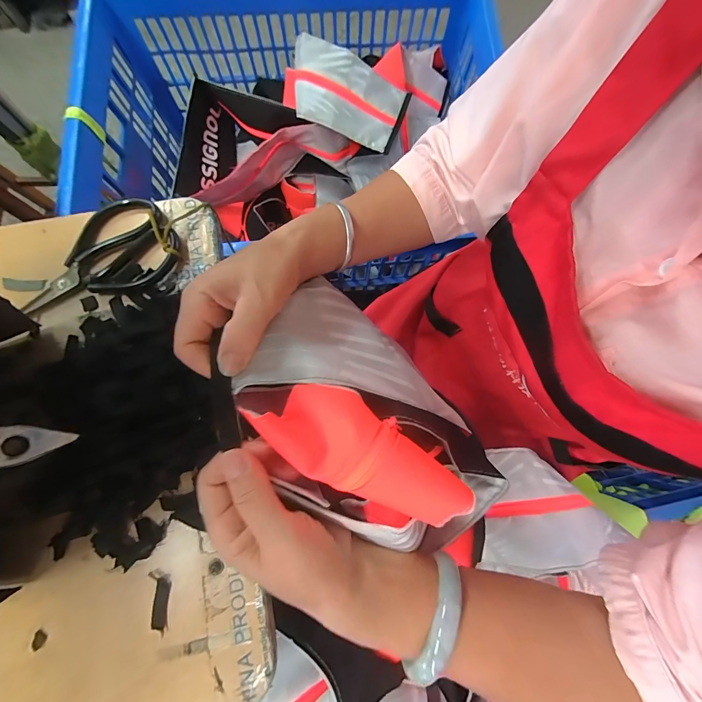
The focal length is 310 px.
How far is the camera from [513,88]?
22.4 centimetres

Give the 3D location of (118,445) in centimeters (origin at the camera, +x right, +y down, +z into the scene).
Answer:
(-19.9, 8.1, 27.0)

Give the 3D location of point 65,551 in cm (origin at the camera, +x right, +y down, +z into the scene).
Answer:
(-25.3, 17.7, 27.8)

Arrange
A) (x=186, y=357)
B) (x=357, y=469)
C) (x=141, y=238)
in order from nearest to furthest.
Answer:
(x=357, y=469)
(x=186, y=357)
(x=141, y=238)

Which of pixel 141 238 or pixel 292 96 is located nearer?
pixel 141 238

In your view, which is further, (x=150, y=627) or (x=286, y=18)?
(x=286, y=18)

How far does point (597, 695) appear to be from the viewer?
182 millimetres

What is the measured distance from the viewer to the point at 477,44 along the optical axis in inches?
27.09

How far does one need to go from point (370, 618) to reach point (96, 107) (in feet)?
3.406

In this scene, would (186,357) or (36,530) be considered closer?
(186,357)

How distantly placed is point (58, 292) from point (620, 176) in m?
0.478

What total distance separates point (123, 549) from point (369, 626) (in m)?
0.231

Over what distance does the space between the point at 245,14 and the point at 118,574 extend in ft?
3.289

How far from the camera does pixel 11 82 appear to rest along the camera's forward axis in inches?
41.24

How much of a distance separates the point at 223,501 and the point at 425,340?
369mm

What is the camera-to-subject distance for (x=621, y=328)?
0.715 feet

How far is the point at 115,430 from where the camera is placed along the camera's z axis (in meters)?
0.267

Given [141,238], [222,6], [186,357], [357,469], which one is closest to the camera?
[357,469]

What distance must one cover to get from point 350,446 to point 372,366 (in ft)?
0.272

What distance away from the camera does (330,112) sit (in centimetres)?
58.9

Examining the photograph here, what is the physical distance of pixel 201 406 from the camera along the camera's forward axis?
0.984 ft

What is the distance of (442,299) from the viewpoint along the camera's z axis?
1.457ft

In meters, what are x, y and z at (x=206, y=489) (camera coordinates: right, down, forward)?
(-0.085, 0.081, 0.184)
